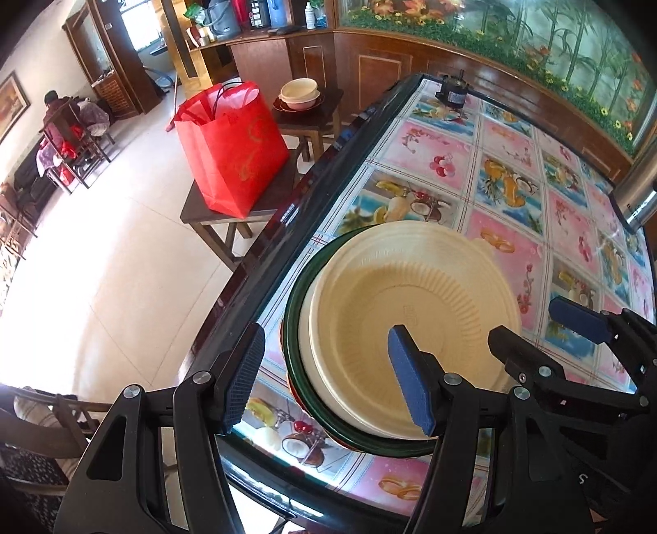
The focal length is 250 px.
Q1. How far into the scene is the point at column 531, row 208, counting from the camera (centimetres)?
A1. 27.3

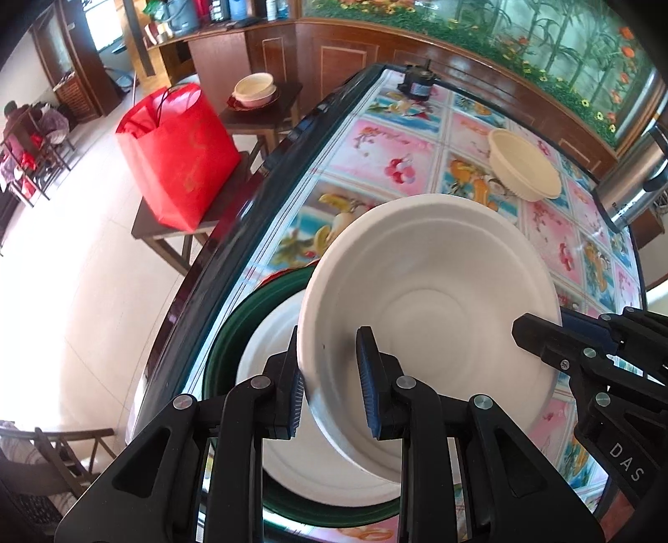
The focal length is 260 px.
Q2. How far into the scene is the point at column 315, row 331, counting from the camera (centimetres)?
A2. 9.1

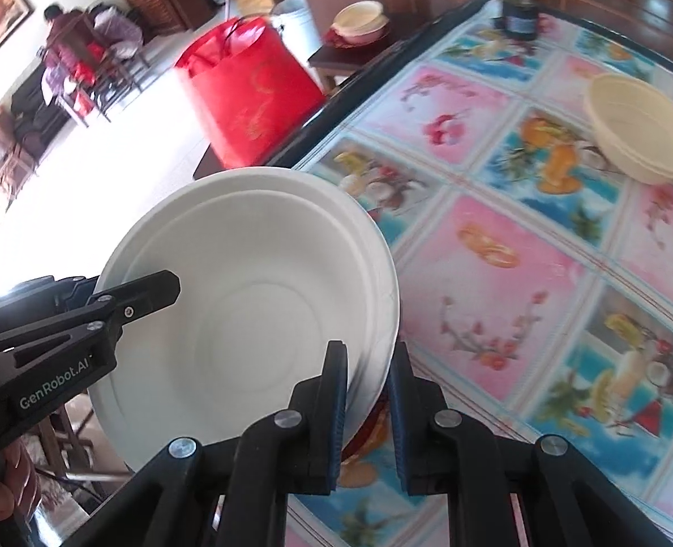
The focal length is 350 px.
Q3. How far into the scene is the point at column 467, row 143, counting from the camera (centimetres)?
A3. 28.9

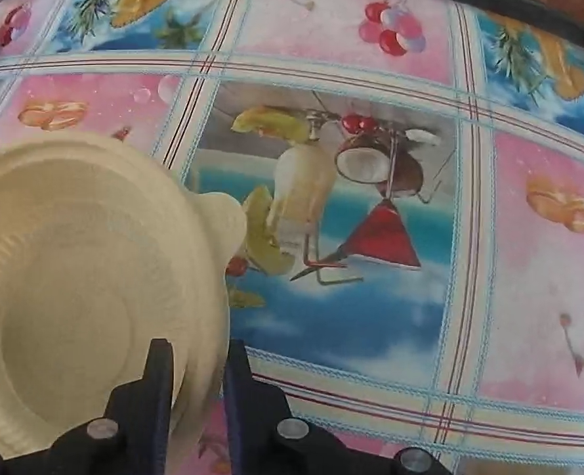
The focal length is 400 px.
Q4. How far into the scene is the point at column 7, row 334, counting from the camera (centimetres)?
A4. 13.5

